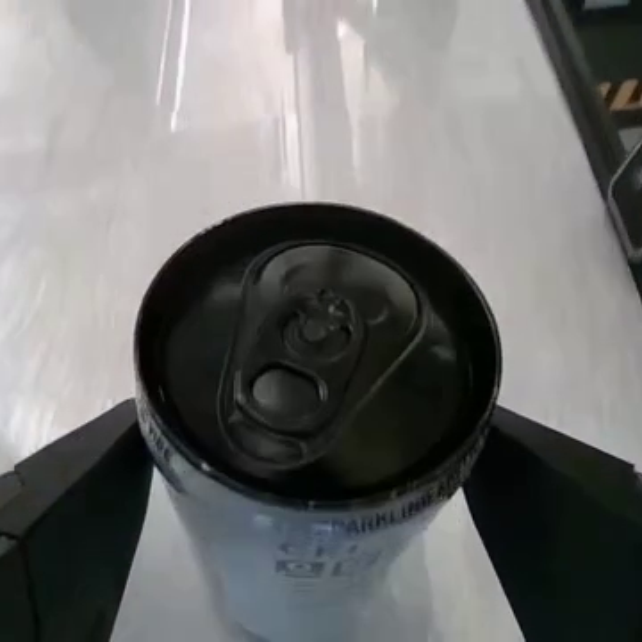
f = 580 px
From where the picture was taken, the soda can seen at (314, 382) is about 8.1 cm away.
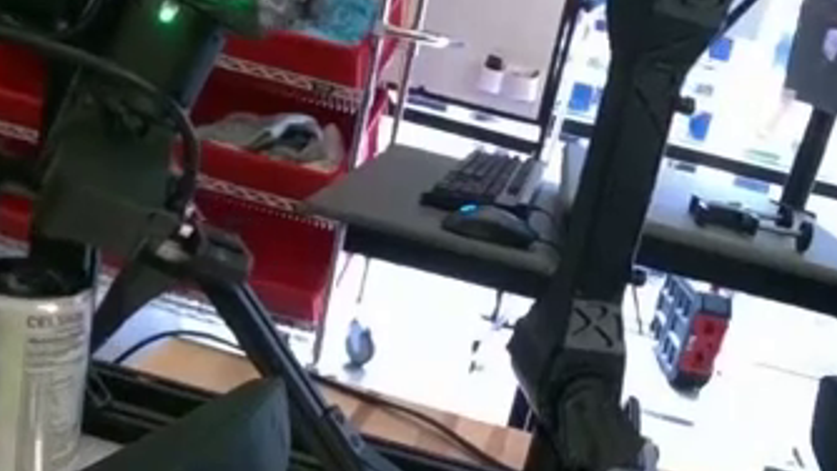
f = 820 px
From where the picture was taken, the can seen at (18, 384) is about 40.1 cm away.
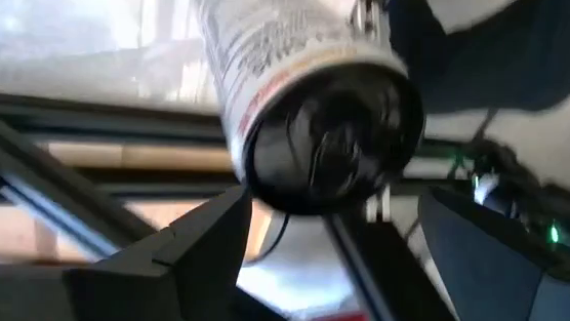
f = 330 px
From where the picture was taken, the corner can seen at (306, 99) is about 8.2 cm away.
